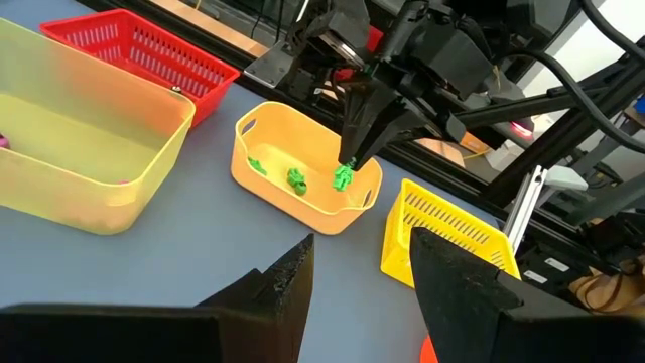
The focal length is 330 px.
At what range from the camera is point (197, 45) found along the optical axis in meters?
0.479

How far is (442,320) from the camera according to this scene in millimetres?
80

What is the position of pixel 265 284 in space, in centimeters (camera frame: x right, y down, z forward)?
(-1.2, 2.0, 6.5)

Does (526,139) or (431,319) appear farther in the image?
(526,139)

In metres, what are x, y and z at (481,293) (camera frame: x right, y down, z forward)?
(0.031, 0.022, 0.064)

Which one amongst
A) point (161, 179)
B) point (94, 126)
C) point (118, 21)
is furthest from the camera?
point (118, 21)

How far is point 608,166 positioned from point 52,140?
3.269 metres

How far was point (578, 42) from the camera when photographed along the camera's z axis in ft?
7.980

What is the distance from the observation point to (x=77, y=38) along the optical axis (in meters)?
0.324

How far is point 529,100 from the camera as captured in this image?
0.434m

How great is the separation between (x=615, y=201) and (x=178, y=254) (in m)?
1.812

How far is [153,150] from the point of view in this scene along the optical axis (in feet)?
1.048

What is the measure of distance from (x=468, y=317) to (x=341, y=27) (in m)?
0.236

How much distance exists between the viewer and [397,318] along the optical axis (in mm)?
310

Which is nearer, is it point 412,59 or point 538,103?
point 412,59

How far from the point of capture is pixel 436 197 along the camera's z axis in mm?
388

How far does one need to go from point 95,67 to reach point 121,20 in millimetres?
127
